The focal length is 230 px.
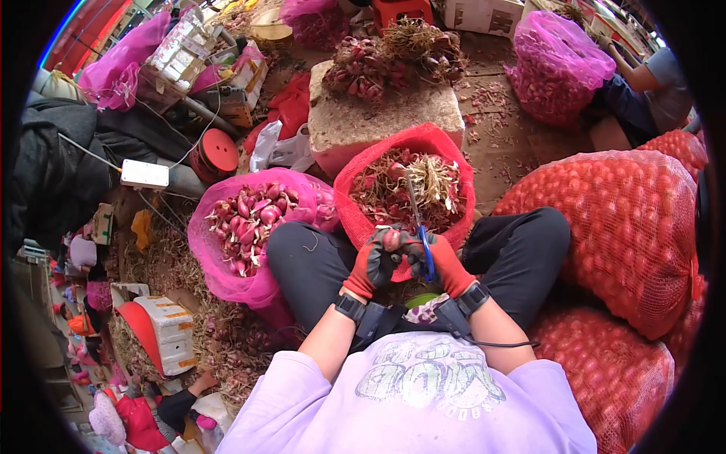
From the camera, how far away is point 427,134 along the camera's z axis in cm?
55.9

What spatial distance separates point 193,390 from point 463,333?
1.455m

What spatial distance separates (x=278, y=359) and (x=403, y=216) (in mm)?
418

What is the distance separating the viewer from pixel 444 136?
51.4cm

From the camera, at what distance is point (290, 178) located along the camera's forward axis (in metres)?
0.586

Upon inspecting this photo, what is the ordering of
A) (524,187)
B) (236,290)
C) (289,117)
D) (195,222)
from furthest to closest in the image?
1. (289,117)
2. (524,187)
3. (195,222)
4. (236,290)

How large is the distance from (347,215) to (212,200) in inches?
14.74

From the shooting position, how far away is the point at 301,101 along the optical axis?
1.016 m

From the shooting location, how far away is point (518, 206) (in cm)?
63.2

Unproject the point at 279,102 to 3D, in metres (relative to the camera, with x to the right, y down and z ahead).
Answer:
(-0.408, -0.602, 1.006)

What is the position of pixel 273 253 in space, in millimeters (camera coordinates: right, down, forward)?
(-182, 65, 460)

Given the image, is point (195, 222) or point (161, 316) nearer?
point (195, 222)

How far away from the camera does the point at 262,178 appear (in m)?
0.579

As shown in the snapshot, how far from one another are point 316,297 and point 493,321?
32.3 cm

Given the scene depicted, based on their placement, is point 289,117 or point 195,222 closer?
point 195,222

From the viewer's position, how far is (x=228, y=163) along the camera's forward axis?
40.27 inches

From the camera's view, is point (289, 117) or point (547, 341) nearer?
point (547, 341)

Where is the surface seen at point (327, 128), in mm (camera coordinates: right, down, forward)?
(-97, -279, 643)

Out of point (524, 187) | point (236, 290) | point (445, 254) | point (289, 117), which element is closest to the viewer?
point (445, 254)

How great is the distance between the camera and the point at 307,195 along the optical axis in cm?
55.3

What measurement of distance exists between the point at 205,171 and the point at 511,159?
1.413 metres

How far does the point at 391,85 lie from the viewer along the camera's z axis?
1.926ft

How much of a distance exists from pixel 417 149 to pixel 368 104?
196 mm
